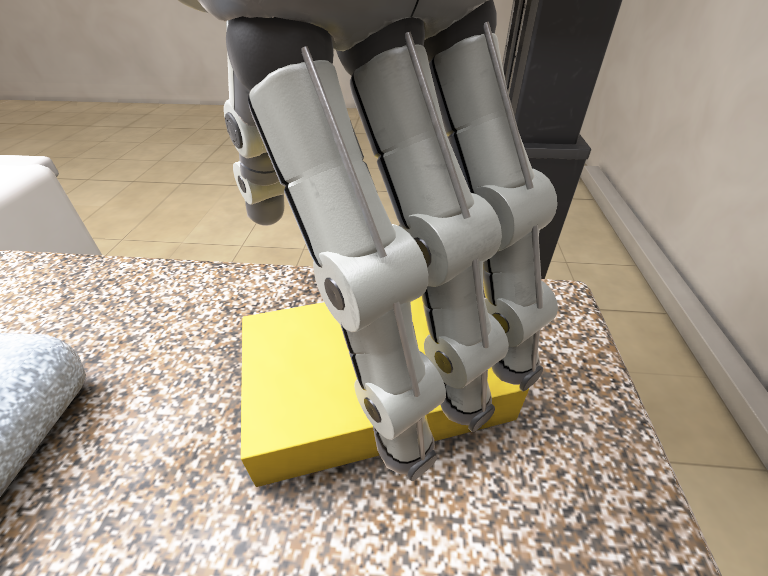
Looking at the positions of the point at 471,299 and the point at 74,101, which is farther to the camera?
the point at 74,101

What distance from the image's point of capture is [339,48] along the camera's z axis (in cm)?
10.0

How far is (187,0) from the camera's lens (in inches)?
5.26

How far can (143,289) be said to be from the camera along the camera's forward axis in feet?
0.982

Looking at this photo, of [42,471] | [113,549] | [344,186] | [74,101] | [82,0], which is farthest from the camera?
[74,101]

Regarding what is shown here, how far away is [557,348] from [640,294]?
175.8 centimetres

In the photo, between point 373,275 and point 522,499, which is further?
point 522,499

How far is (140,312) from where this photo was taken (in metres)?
0.280

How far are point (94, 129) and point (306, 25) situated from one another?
163.78 inches

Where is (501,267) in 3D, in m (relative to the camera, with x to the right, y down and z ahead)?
(0.042, -0.007, 0.140)

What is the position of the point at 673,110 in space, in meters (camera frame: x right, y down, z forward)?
(1.329, -0.815, 1.799)

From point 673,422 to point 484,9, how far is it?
152.8 cm

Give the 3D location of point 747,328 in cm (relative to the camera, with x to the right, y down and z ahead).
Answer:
(124.2, 13.8, 133.9)

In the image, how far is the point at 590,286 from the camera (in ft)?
5.712

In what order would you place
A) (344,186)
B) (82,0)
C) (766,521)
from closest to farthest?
(344,186) < (766,521) < (82,0)

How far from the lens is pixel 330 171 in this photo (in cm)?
9.5

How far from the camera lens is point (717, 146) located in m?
1.520

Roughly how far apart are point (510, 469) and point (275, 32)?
20.3 cm

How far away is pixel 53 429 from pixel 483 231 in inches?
9.80

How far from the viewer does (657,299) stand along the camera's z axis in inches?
65.97

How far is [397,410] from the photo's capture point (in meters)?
0.114

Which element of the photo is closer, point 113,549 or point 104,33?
point 113,549

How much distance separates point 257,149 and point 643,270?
202.3cm
